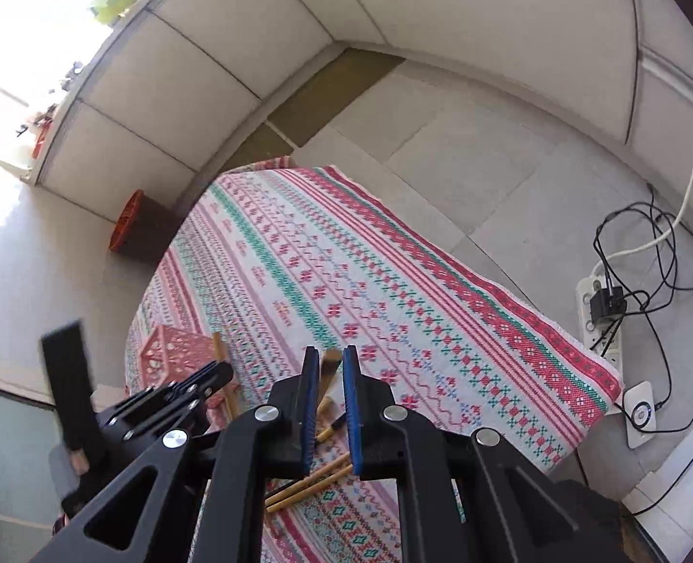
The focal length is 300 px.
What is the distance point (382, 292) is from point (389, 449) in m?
0.204

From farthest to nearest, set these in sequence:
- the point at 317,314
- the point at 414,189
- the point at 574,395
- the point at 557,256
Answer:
the point at 414,189, the point at 557,256, the point at 317,314, the point at 574,395

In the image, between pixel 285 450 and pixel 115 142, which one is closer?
pixel 285 450

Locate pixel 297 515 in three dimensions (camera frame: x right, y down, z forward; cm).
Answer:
(-4.6, 23.7, 22.9)

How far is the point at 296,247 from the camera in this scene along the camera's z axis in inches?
13.63

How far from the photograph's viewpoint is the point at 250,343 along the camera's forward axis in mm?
337

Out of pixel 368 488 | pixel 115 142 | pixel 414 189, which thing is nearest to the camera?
pixel 368 488

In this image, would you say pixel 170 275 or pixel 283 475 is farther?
pixel 170 275

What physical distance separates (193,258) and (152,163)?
816 mm

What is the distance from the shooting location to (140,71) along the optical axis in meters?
0.656

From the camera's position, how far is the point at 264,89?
982 mm

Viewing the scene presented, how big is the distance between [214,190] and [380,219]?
1.197 ft

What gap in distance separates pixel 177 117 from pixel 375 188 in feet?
2.764

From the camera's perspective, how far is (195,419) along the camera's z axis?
14.6cm

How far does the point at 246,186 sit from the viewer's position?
18.16 inches

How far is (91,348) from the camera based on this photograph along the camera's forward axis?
23.17 inches

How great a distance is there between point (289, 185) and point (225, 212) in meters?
0.144

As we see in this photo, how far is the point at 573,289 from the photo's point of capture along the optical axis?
383 mm

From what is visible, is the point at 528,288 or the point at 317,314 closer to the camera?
the point at 317,314

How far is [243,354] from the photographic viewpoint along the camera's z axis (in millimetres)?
338

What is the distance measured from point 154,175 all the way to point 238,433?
1283 millimetres

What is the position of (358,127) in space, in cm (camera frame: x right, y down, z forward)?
(3.8, -44.6, 77.6)

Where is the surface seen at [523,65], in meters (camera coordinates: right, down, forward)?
(0.354, -0.420, 0.387)
